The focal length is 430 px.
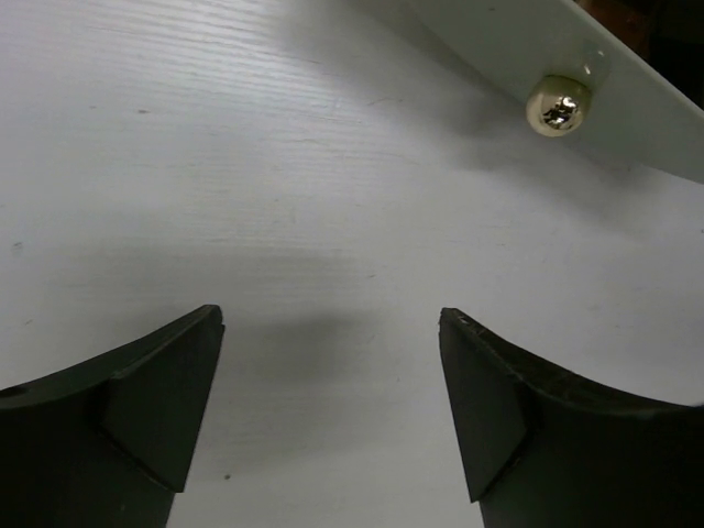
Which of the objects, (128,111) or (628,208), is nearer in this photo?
(128,111)

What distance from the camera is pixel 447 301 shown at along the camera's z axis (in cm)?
23.2

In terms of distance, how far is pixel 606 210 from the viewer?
246 mm

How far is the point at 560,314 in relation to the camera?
254 millimetres

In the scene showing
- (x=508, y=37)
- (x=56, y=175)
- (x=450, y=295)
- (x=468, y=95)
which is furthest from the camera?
(x=450, y=295)

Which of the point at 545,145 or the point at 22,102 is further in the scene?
the point at 545,145

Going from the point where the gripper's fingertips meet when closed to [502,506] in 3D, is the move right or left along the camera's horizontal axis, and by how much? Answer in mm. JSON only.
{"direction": "right", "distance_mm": 38}

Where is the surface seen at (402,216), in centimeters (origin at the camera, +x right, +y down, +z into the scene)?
(2.9, -2.6, 21.3)

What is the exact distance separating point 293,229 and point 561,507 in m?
0.155

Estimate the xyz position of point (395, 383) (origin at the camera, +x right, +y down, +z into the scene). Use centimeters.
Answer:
(2.8, 6.3, 23.5)

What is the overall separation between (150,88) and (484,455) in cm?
17.5

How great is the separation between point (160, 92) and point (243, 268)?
81 mm

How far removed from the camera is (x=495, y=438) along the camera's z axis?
9.2 centimetres

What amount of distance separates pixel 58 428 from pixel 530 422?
0.254 ft

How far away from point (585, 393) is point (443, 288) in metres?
0.155

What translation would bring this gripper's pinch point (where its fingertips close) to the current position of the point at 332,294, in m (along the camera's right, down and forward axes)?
(0.000, -0.004, 0.064)

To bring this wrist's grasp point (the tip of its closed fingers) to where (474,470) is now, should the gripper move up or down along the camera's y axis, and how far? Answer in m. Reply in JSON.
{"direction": "down", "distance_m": 0.034}

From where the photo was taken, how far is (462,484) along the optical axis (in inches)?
10.43

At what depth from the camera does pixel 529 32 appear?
5.53 inches

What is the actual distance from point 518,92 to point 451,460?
206 mm

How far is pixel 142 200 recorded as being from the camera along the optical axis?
0.181 meters

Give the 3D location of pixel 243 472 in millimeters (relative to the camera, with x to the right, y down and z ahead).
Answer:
(-52, 106, 224)

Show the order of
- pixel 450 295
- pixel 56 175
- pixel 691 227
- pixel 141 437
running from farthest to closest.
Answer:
pixel 691 227 > pixel 450 295 > pixel 56 175 > pixel 141 437

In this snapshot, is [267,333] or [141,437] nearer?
[141,437]

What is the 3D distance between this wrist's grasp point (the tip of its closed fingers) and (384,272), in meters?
0.075

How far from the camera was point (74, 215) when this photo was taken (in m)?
0.175

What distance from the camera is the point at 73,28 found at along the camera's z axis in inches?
6.33
